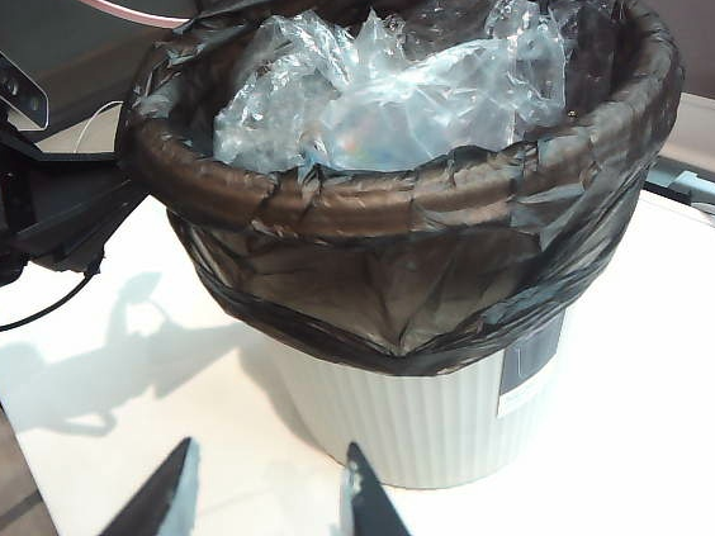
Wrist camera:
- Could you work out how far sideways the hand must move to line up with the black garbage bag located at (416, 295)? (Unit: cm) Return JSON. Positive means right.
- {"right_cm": 4.2}
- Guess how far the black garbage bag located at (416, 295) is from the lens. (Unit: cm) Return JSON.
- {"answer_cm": 21.2}
